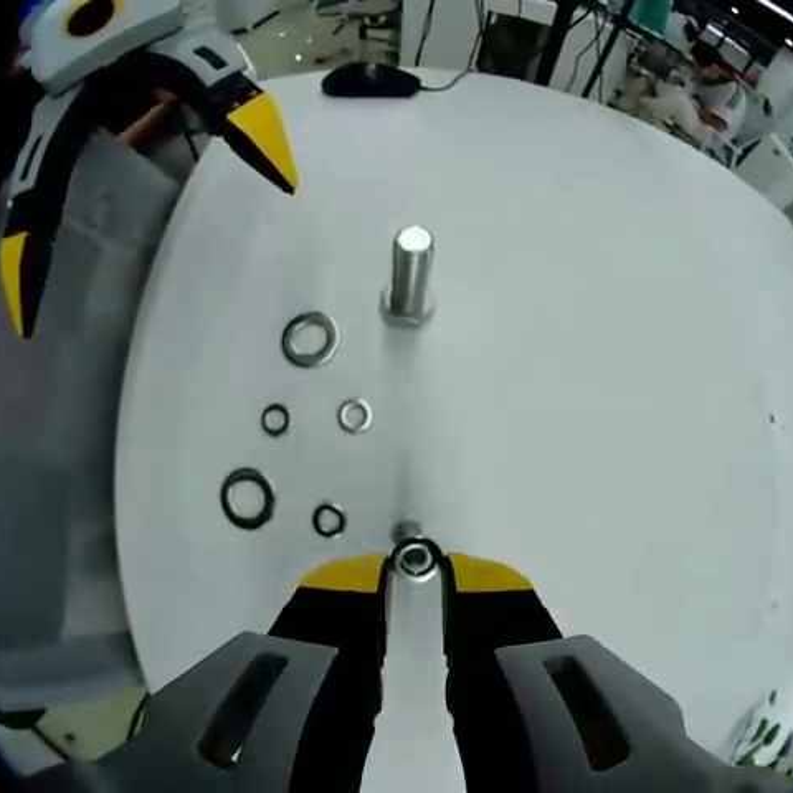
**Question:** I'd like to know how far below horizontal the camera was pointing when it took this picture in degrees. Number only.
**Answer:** 75

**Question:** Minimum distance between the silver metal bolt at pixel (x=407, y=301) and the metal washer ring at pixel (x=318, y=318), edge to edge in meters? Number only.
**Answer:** 0.029

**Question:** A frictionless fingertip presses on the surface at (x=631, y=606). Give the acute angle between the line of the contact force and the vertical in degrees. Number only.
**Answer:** 0

